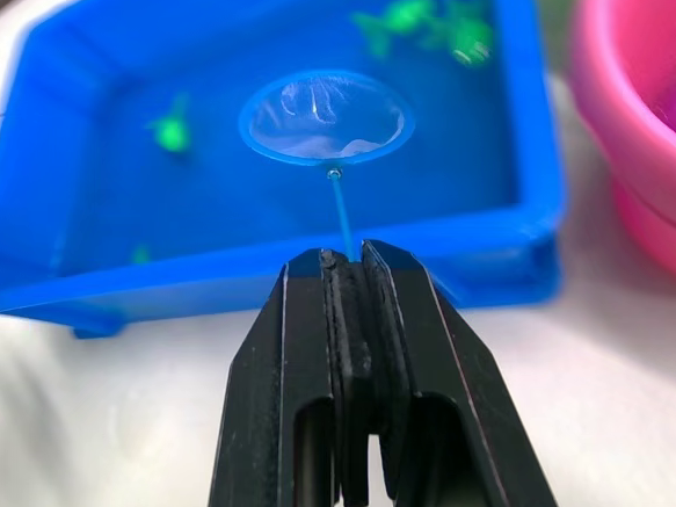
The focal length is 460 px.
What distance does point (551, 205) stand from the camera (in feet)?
0.40

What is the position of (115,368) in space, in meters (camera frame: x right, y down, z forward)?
(-0.128, 0.066, 0.256)

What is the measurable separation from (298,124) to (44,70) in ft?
0.66

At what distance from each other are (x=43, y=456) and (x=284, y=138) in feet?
0.75

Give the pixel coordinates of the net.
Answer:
[324,116]

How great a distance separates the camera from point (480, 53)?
7.69 inches

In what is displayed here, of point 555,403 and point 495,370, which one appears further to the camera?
point 555,403

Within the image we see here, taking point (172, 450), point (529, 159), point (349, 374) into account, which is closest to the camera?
point (349, 374)

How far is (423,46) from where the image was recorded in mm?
211

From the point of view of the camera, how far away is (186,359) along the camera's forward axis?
0.23 m

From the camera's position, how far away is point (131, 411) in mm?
239

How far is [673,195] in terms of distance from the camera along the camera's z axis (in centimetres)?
10.5

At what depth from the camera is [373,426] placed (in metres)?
0.06

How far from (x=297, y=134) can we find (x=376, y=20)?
8.2 centimetres

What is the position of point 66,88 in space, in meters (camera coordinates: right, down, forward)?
(-0.180, -0.109, 0.294)

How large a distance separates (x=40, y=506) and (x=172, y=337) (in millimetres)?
119

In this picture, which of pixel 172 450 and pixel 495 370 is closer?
pixel 495 370

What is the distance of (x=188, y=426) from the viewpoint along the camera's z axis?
0.22 metres
